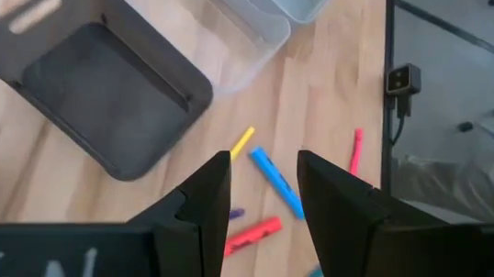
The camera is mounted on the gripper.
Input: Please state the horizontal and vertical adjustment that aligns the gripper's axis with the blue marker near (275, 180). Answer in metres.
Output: right 0.037m and down 0.162m
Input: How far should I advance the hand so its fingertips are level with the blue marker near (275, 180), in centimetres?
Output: 24.7cm
